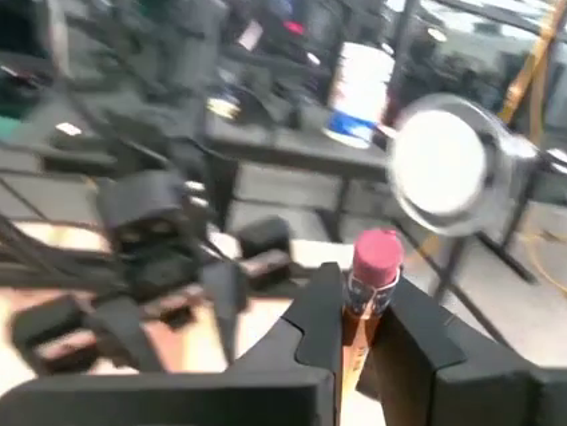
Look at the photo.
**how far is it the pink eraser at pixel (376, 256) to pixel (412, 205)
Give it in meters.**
Around 0.369 m

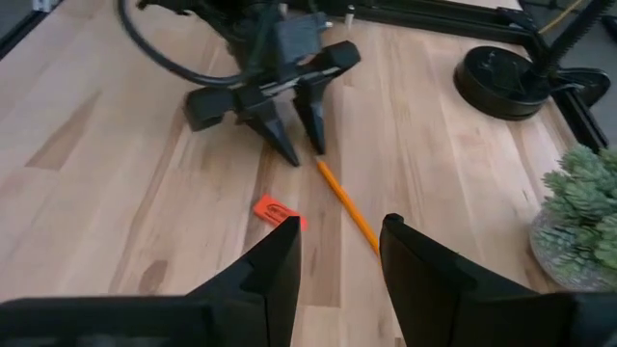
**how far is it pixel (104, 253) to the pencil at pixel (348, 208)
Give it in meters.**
Around 0.211 m

